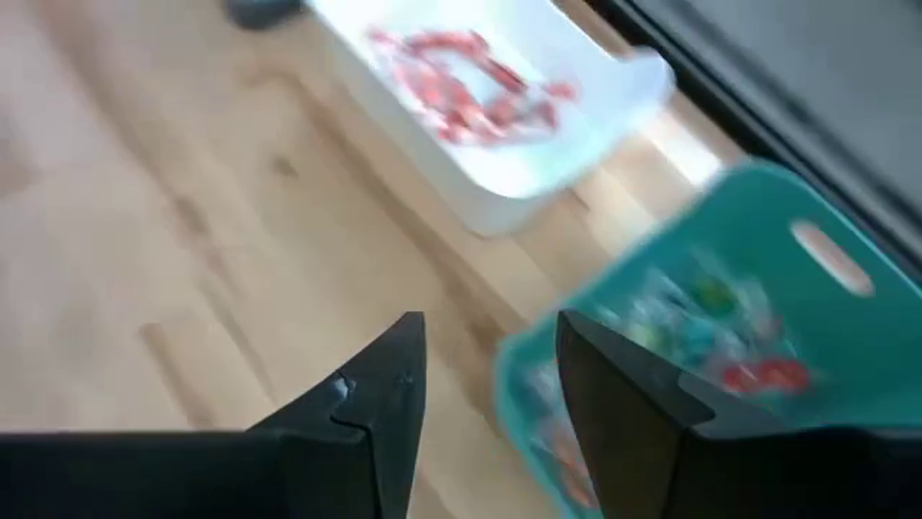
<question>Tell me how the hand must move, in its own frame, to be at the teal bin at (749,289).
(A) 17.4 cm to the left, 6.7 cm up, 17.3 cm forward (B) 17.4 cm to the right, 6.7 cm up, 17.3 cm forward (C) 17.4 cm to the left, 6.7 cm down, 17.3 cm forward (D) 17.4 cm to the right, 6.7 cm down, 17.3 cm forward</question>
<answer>D</answer>
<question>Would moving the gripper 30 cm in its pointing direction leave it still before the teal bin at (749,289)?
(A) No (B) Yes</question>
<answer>A</answer>
